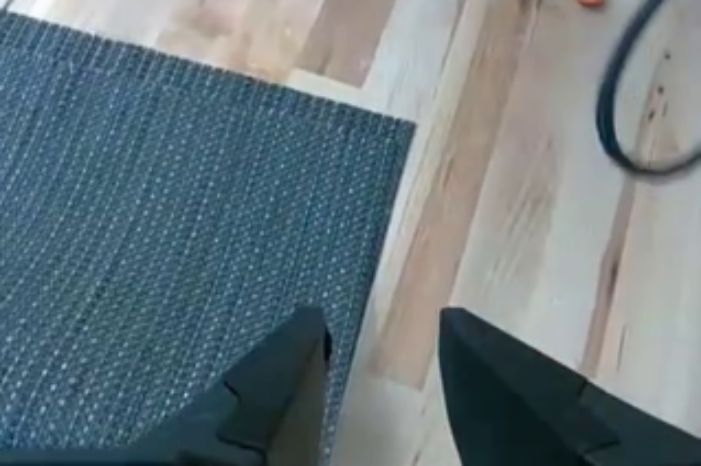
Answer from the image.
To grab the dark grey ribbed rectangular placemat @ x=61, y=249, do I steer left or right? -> left
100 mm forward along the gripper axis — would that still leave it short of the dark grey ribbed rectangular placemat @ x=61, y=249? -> yes
